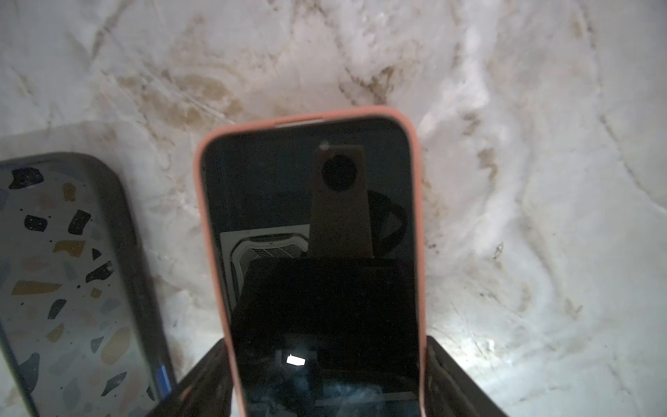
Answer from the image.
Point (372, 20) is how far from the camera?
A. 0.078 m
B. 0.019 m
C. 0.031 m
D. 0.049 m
A. 0.078 m

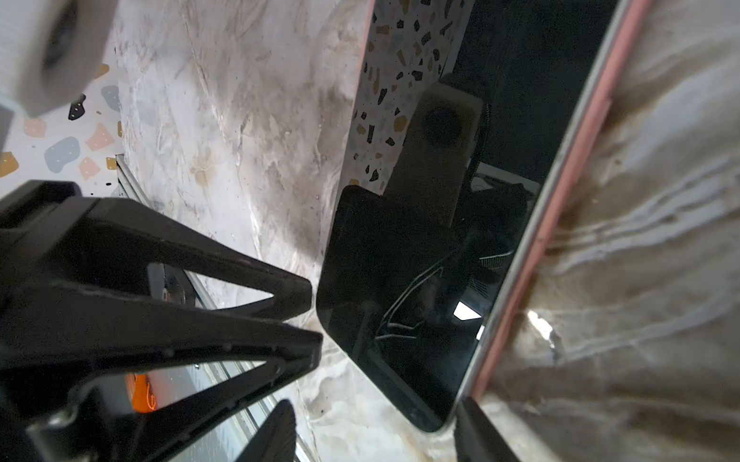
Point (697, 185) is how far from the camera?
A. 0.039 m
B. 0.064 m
B. 0.064 m

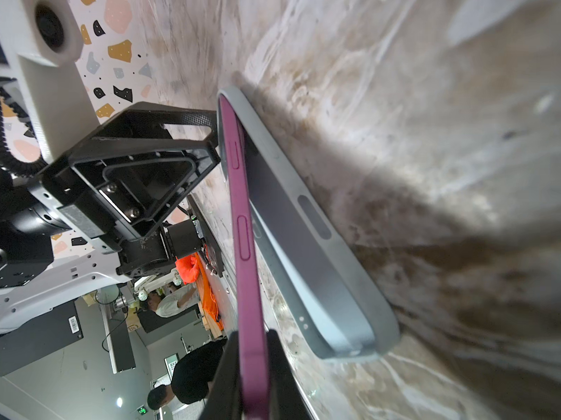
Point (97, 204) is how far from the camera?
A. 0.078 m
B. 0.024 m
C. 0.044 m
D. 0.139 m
D. 0.139 m

